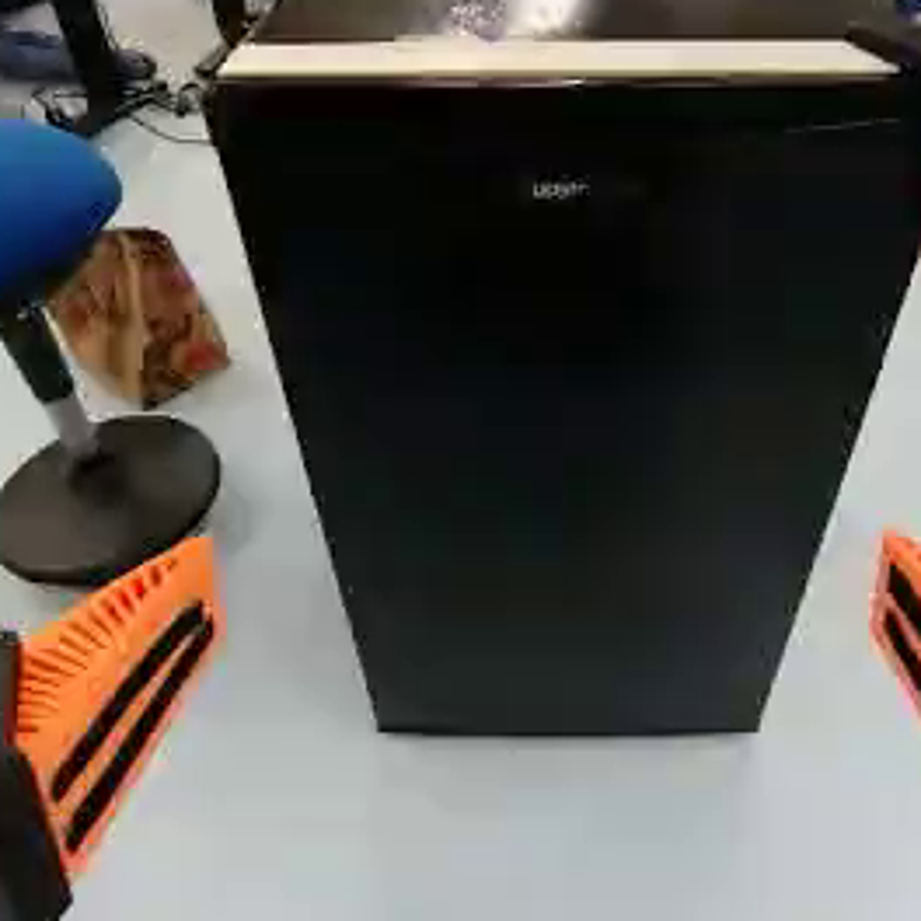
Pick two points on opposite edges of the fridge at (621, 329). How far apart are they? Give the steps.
Physical span ≈ 44.8 cm
Opposite edges: (266, 329), (894, 329)
Span in the image = 894 - 266 = 628 px
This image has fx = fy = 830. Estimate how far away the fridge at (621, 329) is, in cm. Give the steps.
Depth = focal length · physical span / span in the image = 830 · 44.8 / 628 = 59.2 cm
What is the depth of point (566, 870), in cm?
88.3
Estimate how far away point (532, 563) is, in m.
0.767
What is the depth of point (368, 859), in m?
0.891
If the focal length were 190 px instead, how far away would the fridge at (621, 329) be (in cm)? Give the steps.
Depth = focal length · physical span / span in the image = 190 · 44.8 / 628 = 13.6 cm
